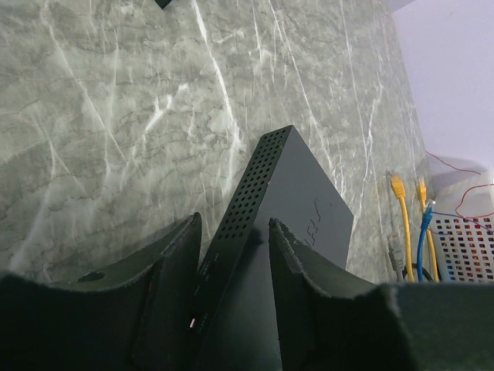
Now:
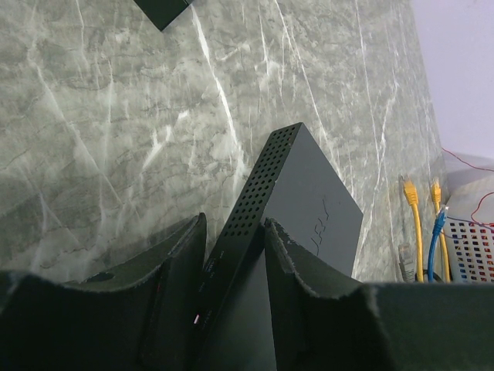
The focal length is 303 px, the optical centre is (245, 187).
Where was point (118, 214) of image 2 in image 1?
[122, 170]
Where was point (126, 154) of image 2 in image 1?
[130, 115]
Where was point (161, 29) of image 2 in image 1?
[162, 7]
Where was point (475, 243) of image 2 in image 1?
[460, 239]
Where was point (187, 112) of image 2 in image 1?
[186, 85]
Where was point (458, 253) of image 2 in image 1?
[445, 250]
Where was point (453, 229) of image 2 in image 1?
[439, 226]
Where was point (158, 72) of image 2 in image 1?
[160, 45]
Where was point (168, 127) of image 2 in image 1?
[169, 96]
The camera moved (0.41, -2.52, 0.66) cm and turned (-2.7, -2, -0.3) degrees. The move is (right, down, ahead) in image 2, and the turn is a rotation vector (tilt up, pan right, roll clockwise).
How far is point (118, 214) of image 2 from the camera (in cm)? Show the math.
Same point in image 1: (122, 170)
Lens distortion: small
Without the rotation = (122, 170) rotated by (2.7, 2, 0.3) degrees = (134, 155)
Parallax in y = 155 - 214 = -59 px
Pixels from centre = 155 - 187 = -32 px
Depth = (focal length * move down - pixels from centre * move ahead) / parallax = (303 * (-2.52) - (-32) * 0.66) / (-59) = (-763.56 - (-21.12)) / (-59) = -742.44 / (-59) = 12.6 cm
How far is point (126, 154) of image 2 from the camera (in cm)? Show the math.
Same point in image 1: (130, 115)
Lens distortion: small
Without the rotation = (130, 115) rotated by (2.7, 2, 0.3) degrees = (141, 100)
Parallax in y = 100 - 154 = -54 px
Pixels from centre = 100 - 187 = -87 px
Depth = (focal length * move down - pixels from centre * move ahead) / parallax = (303 * (-2.52) - (-87) * 0.66) / (-54) = (-763.56 - (-57.42)) / (-54) = -706.14 / (-54) = 13.1 cm
